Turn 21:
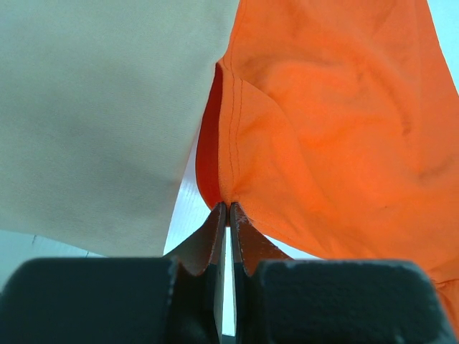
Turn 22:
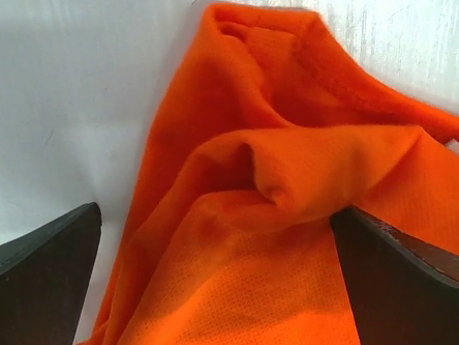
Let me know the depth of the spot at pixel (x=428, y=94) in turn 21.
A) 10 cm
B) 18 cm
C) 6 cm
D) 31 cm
D) 31 cm
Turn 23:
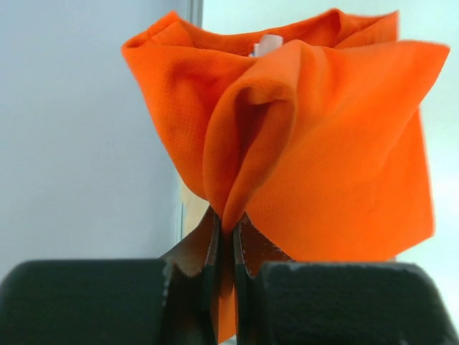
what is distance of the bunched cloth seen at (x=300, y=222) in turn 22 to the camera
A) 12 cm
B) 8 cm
A) 12 cm
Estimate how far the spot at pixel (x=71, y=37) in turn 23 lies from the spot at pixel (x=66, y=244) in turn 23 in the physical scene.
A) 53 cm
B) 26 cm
B) 26 cm
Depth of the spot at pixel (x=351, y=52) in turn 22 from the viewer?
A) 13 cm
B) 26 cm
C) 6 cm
A) 13 cm
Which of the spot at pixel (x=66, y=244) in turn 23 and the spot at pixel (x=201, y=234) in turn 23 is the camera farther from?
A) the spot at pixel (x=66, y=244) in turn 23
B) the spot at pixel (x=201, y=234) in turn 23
A) the spot at pixel (x=66, y=244) in turn 23
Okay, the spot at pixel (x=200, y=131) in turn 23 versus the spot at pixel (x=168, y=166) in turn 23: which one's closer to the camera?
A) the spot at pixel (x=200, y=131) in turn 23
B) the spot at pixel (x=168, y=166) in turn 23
A) the spot at pixel (x=200, y=131) in turn 23
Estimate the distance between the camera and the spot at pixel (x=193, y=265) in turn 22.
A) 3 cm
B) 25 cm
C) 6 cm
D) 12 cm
D) 12 cm
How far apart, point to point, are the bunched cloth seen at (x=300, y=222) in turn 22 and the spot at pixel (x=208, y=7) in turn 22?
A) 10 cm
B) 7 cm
B) 7 cm
